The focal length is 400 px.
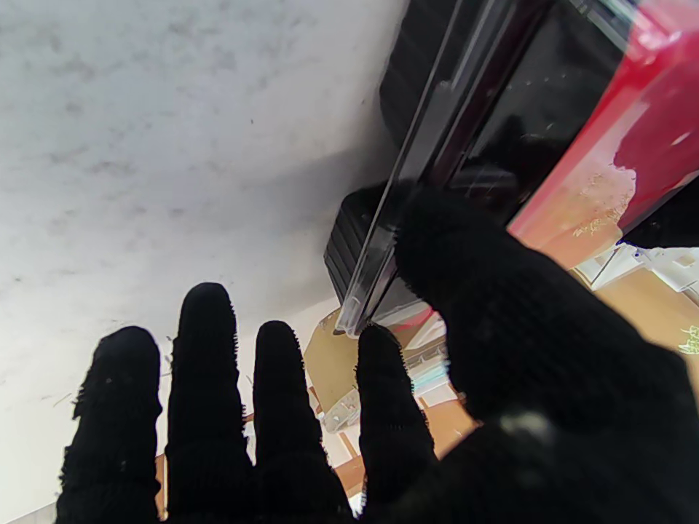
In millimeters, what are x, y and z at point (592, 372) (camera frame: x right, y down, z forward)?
(30, 14, 51)

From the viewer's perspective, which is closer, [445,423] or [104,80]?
[104,80]

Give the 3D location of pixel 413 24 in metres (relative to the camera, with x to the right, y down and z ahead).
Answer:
(0.016, -0.060, 0.102)

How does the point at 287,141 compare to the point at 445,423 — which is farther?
the point at 445,423

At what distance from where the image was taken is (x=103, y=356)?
0.094 m

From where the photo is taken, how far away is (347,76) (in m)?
0.113

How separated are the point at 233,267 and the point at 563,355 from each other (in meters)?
0.131

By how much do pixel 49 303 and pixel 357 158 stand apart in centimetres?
11.4

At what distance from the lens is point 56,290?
11.8 cm

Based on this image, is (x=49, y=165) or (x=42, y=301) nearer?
(x=49, y=165)

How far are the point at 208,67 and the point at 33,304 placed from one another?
0.306 feet

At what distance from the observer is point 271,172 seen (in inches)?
5.03

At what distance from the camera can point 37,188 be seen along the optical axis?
90 millimetres

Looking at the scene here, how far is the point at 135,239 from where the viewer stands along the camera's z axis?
0.119 metres

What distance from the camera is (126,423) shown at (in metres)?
0.086

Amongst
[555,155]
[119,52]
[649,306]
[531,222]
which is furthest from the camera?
[649,306]

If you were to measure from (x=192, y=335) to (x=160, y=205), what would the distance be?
0.041m

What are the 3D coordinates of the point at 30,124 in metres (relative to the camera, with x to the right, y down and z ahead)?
(-0.067, -0.029, 0.079)

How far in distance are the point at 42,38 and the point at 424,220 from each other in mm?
78

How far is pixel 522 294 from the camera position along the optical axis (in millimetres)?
60

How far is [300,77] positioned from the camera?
10.5cm

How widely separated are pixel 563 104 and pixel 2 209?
0.426 ft

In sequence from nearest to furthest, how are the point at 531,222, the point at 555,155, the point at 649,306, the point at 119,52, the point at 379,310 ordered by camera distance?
the point at 119,52
the point at 555,155
the point at 531,222
the point at 379,310
the point at 649,306
